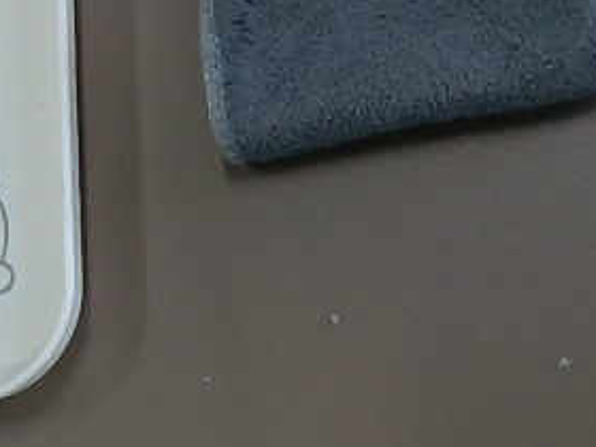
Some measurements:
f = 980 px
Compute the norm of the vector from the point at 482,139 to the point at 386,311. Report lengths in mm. 59 mm
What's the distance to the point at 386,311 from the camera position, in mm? 293 mm
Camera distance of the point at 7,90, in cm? 35.6 cm
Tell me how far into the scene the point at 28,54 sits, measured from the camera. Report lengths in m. 0.356 m
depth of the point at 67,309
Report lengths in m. 0.318 m
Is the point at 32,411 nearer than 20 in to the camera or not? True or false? True
